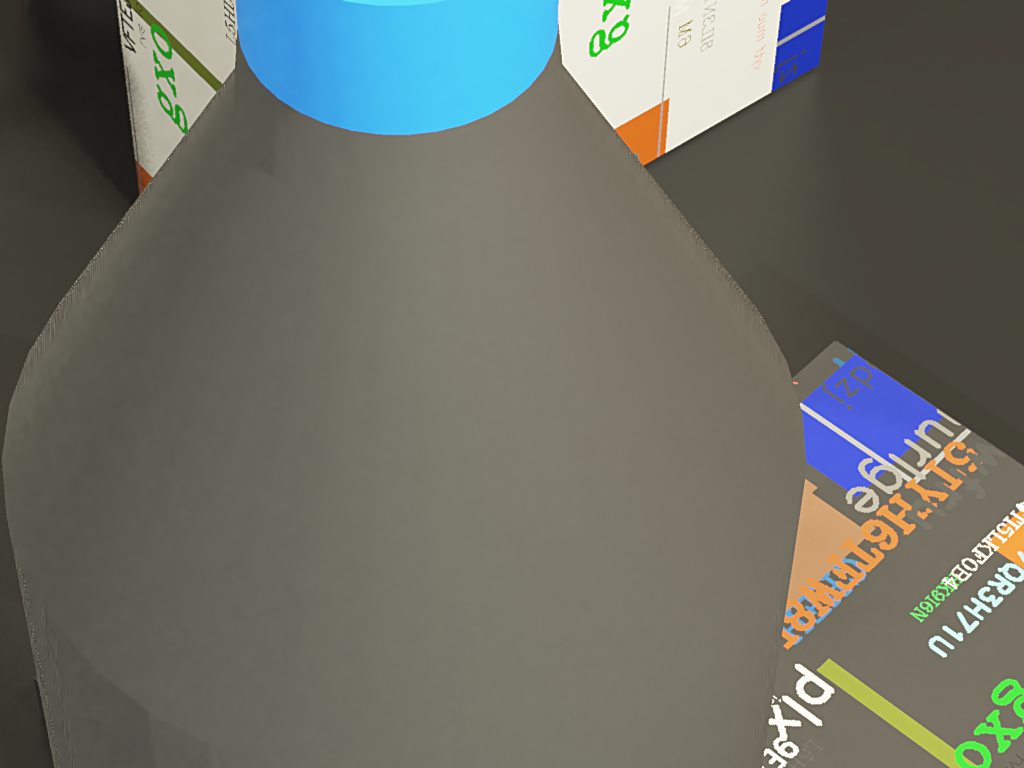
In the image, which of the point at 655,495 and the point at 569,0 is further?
the point at 569,0

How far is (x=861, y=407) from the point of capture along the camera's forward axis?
1.952 ft

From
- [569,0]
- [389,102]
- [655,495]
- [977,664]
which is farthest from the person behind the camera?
[569,0]

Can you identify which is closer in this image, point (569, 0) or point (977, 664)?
point (977, 664)

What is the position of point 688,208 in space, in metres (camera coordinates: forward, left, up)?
(0.668, -0.039, 0.039)

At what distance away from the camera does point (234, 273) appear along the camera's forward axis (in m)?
0.286

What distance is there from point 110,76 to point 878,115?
0.177 m

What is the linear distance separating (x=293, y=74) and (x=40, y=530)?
0.069 m

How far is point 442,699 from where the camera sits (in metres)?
0.297

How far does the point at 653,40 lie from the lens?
0.646 metres

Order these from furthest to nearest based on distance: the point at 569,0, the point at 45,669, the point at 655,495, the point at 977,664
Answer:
the point at 569,0 → the point at 977,664 → the point at 45,669 → the point at 655,495

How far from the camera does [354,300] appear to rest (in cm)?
28.1

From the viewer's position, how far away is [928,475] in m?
0.584

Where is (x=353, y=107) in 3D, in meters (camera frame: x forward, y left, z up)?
(0.269, 0.014, 0.025)

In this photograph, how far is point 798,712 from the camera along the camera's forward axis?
549 mm

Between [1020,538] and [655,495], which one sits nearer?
[655,495]

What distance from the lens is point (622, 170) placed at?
0.298 meters

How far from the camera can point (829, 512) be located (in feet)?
1.896

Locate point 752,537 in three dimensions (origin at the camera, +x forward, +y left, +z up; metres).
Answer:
(0.313, -0.025, -0.016)

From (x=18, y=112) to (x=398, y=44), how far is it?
0.435 meters

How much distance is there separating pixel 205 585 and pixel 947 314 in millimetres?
375

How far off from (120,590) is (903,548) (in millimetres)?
292
